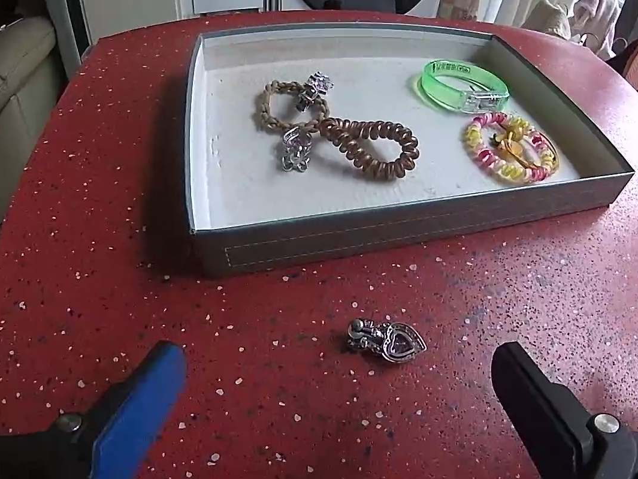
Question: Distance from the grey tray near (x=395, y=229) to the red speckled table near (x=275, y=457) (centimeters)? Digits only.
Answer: 11.3

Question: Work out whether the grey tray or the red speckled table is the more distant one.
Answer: grey tray

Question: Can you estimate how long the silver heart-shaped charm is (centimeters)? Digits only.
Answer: 3.6

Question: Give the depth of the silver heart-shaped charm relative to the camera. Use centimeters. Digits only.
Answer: 15.6

